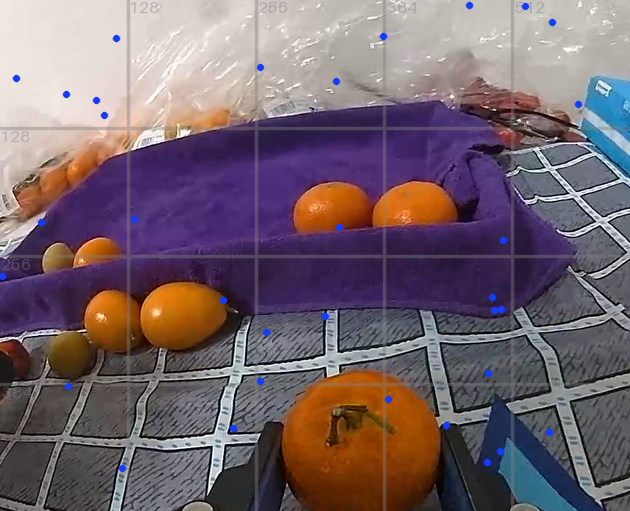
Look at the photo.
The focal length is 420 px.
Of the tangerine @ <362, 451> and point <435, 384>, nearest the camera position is the tangerine @ <362, 451>.
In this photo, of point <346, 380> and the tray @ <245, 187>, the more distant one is the tray @ <245, 187>.
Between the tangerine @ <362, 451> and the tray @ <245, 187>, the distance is two hundred sixty-two millimetres.
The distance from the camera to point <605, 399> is one hundred seventeen millimetres.
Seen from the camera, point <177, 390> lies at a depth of one hundred sixty-nine millimetres.
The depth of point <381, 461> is eighty-six millimetres.
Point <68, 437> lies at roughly one hundred fifty-five millimetres from the camera.
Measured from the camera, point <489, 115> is three hundred thirty-two millimetres away.
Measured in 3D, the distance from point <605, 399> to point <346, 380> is ninety-eight millimetres.
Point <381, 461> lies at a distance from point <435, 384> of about sixty-four millimetres.
